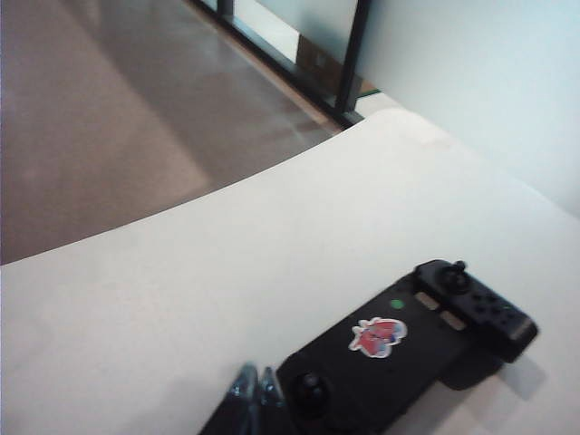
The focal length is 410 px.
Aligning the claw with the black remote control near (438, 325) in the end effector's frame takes 4.9 in right and 6.5 in down.
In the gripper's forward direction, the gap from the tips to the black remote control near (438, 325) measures 7.7 in.
